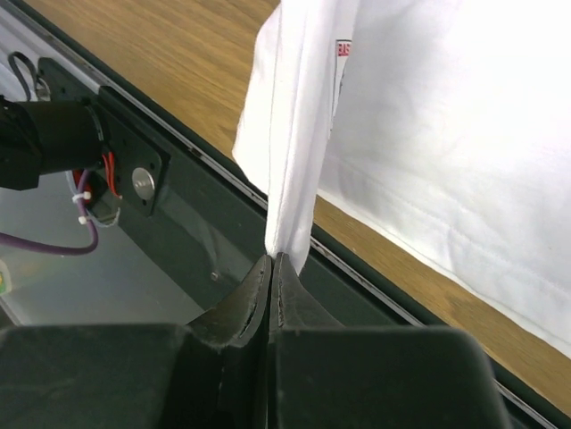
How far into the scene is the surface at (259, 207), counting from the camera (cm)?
26.1 centimetres
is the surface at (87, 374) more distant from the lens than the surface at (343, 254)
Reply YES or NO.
NO
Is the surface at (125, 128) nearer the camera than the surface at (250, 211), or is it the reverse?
the surface at (250, 211)
